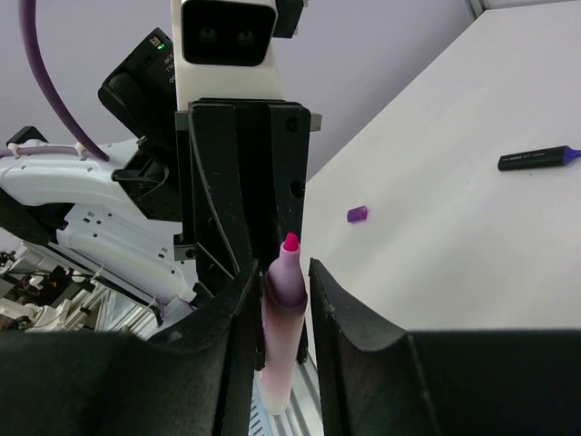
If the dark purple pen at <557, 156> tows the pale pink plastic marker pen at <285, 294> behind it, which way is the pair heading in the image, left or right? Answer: right
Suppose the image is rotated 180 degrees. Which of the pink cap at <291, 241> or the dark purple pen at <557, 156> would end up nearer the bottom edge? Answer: the dark purple pen
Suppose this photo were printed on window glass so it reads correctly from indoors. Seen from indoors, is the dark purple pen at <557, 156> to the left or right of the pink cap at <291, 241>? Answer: right
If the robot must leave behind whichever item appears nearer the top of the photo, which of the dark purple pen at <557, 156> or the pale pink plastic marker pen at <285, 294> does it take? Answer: the pale pink plastic marker pen
